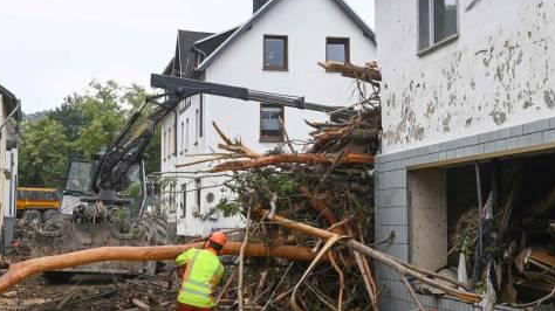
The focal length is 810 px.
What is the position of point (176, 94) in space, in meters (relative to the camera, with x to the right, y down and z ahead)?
(-2.25, -1.37, 18.05)

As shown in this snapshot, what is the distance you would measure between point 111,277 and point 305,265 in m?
7.71

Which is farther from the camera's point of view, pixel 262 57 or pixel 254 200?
pixel 262 57

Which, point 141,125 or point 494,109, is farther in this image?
point 141,125

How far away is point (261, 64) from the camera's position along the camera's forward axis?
99.6ft

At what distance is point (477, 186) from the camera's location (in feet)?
32.9

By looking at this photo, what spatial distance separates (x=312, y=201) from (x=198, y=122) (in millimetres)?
20070

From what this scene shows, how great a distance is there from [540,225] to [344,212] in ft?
10.9

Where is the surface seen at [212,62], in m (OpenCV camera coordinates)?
(-2.38, -3.41, 29.72)

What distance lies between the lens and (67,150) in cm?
6828

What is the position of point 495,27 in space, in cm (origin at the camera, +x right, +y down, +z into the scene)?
(235, -138, 863)

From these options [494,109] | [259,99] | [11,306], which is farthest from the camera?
[259,99]

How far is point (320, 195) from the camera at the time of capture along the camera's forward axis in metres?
11.6

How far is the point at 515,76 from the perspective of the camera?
824 centimetres

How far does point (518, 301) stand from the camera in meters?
9.26

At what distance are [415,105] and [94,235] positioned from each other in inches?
417

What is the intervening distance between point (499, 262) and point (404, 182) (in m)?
2.02

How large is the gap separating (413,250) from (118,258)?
12.6 ft

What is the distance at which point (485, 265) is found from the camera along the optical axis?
9144mm

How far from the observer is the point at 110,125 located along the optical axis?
53.5 m

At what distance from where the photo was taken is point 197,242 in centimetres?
1146

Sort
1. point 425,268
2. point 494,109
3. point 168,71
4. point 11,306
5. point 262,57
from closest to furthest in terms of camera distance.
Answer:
point 494,109 < point 425,268 < point 11,306 < point 262,57 < point 168,71
